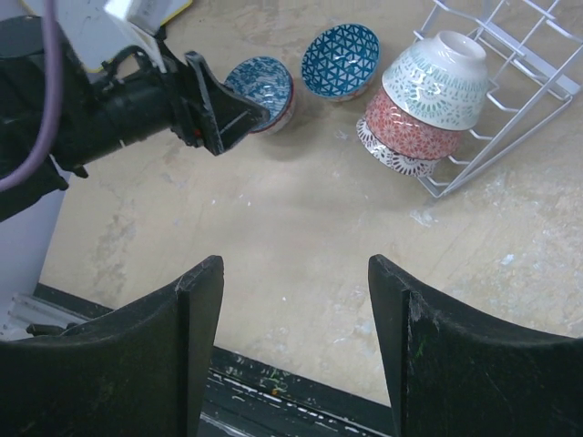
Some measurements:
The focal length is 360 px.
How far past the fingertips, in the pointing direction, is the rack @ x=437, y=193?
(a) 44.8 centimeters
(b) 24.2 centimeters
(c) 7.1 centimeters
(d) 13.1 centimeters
b
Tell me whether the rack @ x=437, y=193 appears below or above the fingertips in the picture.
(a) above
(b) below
a
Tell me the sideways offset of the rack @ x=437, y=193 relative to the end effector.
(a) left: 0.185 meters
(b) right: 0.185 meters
b
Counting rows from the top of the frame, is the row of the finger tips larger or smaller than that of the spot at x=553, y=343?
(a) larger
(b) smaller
b
